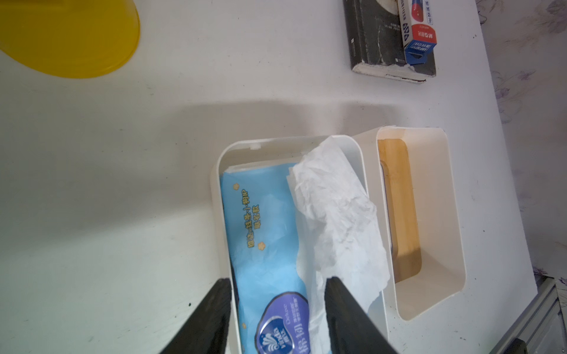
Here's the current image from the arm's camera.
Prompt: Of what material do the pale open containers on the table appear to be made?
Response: Plastic

Prompt: Is the camera more than 480 mm away from the spot at [418, 30]? Yes or no?
Response: no

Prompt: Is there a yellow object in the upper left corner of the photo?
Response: Yes, there is.

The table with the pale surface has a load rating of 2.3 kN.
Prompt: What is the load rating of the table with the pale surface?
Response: 2.3 kN

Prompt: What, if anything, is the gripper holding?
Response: The gripper does not appear to be holding anything.

